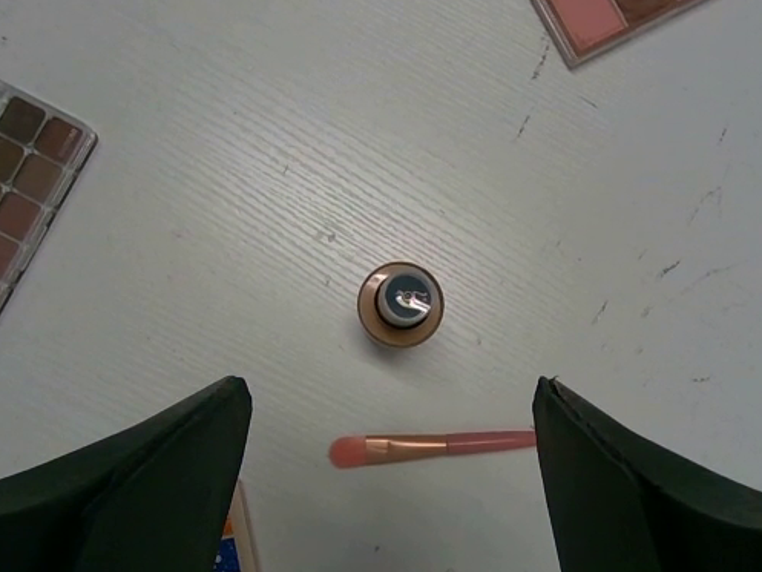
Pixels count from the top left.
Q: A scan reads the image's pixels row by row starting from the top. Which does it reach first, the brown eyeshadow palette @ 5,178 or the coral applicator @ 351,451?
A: the brown eyeshadow palette
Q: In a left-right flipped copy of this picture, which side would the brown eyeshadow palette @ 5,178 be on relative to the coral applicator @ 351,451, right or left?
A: right
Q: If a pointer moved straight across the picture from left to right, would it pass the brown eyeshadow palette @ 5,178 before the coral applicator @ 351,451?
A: yes
